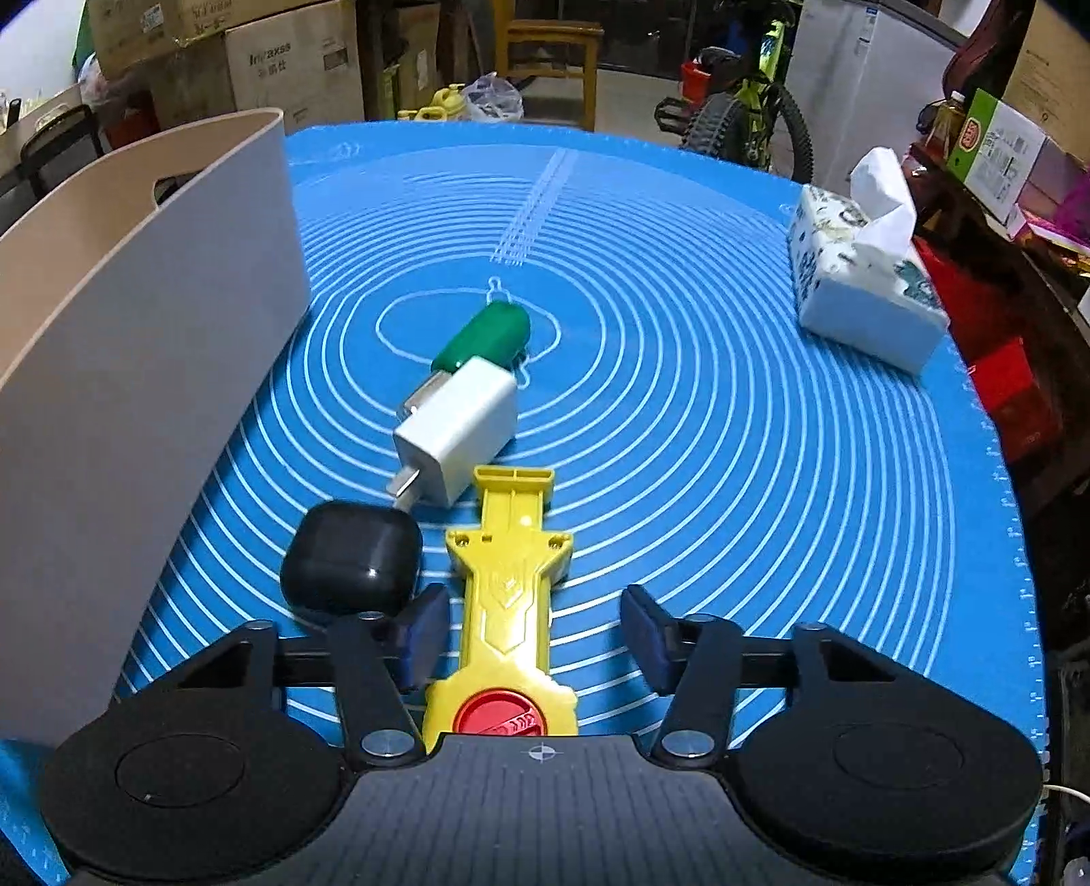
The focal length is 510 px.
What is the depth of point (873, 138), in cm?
85.6
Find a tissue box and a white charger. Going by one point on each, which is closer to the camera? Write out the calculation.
Tissue box: at (883, 309), depth ≈ 22.9 cm
White charger: at (460, 429), depth ≈ 17.1 cm
Depths: 17.1 < 22.9
Closer to the camera: white charger
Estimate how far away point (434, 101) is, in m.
1.203
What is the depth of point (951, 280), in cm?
65.5
